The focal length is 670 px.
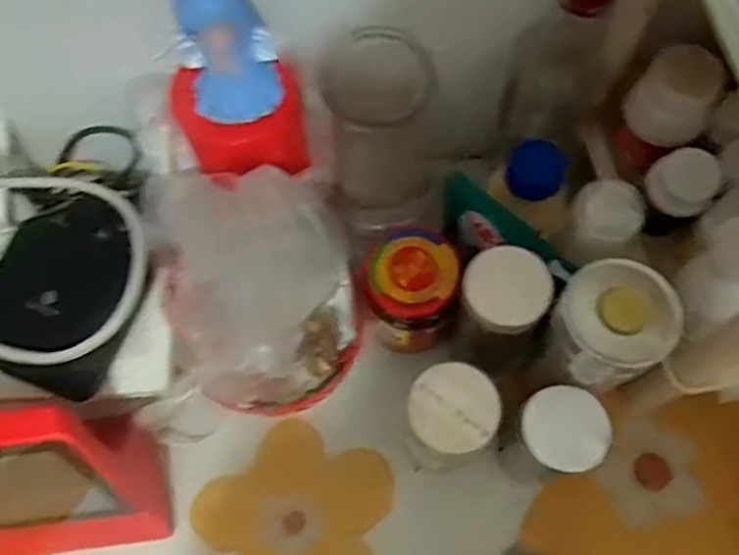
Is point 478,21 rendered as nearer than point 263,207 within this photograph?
No

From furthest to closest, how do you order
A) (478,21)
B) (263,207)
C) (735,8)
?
(478,21)
(263,207)
(735,8)

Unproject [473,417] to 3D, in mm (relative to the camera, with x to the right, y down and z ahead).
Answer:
(70, 94, 453)

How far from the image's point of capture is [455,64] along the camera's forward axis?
0.527 m

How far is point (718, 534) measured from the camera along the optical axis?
526mm

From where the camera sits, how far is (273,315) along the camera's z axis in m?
0.414

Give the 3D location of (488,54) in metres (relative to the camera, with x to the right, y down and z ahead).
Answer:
(0.091, -0.170, 0.514)

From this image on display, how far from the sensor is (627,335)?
1.313ft

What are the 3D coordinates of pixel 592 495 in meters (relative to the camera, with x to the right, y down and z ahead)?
(0.184, 0.180, 0.557)

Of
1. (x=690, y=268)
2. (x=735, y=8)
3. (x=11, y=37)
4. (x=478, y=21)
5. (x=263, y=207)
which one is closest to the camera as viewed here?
(x=735, y=8)

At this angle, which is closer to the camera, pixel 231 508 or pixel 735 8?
pixel 735 8

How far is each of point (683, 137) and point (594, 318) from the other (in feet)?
0.569

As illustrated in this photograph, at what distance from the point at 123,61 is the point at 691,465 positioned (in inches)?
25.12

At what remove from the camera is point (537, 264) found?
1.499ft

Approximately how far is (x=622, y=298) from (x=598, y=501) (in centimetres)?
23.1

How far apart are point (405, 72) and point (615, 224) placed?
0.534ft

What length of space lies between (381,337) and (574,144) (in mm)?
226

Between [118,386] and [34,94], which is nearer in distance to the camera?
[118,386]

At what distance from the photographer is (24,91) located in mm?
637

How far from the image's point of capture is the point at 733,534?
1.714ft

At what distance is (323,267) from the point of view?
17.60 inches

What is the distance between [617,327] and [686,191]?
0.420 ft

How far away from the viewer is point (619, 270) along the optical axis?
1.363 ft
